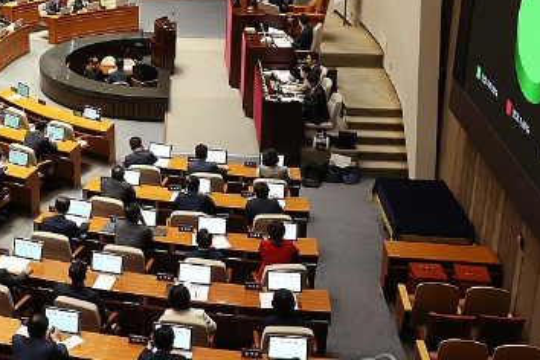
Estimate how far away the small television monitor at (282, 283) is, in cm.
814.1
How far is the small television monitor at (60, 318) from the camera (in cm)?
733.2
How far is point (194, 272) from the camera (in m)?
8.25
